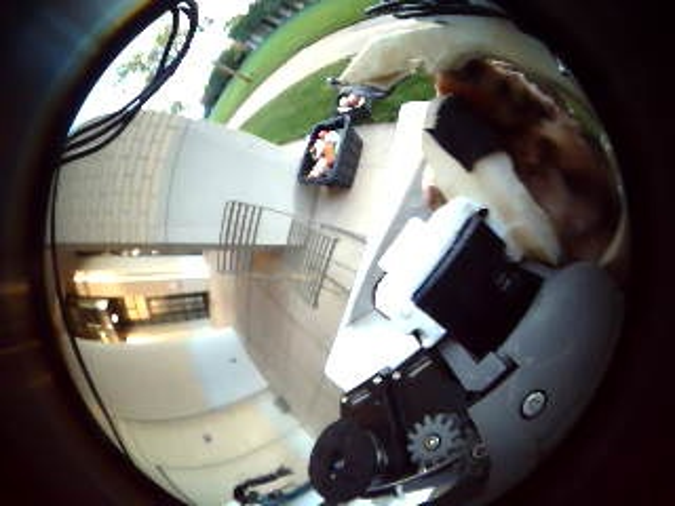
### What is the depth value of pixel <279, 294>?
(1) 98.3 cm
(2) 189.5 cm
2

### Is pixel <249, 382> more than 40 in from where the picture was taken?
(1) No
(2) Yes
2

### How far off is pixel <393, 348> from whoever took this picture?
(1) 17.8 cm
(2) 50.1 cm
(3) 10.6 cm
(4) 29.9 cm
1

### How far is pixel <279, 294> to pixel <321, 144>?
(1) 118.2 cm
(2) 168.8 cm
2

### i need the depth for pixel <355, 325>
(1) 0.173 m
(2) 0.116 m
1

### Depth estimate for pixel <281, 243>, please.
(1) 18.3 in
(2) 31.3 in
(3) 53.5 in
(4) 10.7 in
3

